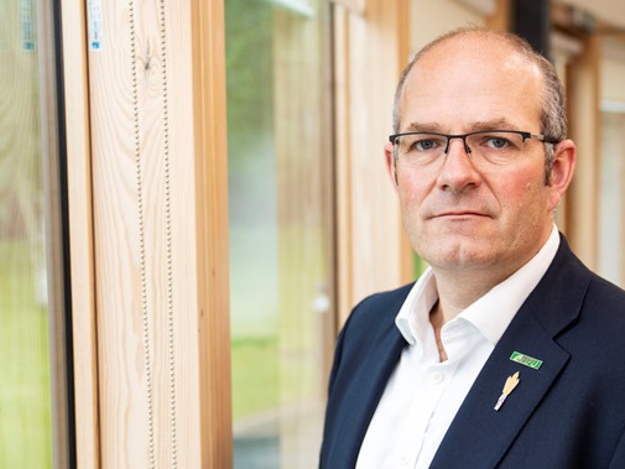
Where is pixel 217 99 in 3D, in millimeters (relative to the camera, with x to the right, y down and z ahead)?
(-168, -239, 1498)

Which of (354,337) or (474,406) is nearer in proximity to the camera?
(474,406)

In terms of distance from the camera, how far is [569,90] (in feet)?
16.4

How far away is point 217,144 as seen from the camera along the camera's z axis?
59.3 inches

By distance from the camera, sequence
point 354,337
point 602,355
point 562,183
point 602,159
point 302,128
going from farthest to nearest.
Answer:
point 602,159 > point 302,128 > point 354,337 > point 562,183 > point 602,355

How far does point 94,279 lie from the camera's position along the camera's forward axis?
4.92 ft

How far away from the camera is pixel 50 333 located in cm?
148

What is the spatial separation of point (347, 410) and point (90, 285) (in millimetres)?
509

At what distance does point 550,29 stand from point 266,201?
216cm

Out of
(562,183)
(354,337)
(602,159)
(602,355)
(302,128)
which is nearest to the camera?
(602,355)

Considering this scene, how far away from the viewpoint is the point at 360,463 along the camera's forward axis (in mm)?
1420

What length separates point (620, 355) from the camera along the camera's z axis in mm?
1145

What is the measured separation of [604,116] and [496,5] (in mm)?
2015

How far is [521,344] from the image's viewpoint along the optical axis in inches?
49.6

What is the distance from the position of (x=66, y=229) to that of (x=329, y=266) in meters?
1.45

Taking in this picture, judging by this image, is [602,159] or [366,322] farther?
[602,159]

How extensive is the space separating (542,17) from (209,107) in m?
2.86

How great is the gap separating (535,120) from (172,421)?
31.6 inches

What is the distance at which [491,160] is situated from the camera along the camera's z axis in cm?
131

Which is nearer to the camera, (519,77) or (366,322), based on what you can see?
(519,77)

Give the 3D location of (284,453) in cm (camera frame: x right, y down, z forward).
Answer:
(-9, 70, 266)

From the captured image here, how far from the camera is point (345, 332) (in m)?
1.72

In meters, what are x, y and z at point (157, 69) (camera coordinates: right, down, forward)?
(-0.26, -0.28, 1.44)
